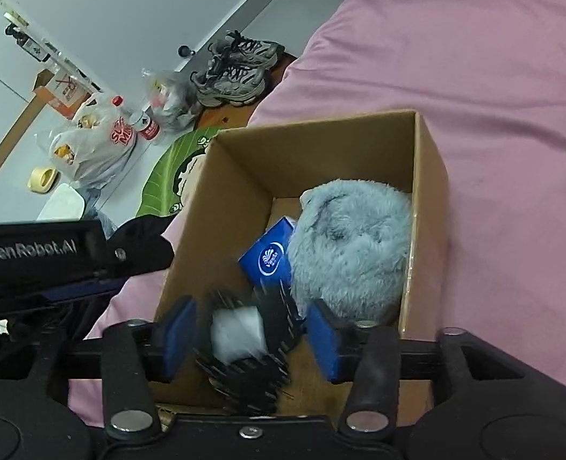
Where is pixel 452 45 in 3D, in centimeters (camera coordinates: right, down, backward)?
(16.3, -16.9, -32.4)

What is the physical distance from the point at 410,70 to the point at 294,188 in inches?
6.17

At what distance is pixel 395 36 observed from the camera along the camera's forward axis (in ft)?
1.179

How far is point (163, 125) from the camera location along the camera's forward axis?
1223mm

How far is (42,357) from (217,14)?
4.685ft

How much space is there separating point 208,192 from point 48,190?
5.112 feet

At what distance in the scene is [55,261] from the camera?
118 mm

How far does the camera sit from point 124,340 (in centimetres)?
8.4

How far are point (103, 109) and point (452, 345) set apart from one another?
1393 millimetres

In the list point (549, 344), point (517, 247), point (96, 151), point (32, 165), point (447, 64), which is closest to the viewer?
point (549, 344)

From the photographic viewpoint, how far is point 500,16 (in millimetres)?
307

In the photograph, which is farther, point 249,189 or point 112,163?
point 112,163

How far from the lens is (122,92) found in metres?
1.168

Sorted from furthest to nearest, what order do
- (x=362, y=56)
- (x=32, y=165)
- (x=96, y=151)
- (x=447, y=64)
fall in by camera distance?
(x=32, y=165) > (x=96, y=151) > (x=362, y=56) > (x=447, y=64)

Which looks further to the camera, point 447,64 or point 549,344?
point 447,64

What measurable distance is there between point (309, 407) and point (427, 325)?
0.344ft

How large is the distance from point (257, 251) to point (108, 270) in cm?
16.3

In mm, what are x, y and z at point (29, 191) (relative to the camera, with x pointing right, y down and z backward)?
(-1185, -169, -1610)

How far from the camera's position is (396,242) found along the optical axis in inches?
8.11

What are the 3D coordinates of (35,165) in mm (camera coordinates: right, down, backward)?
(-1217, -309, -1693)

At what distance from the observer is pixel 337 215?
229 mm

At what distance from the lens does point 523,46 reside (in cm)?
28.7
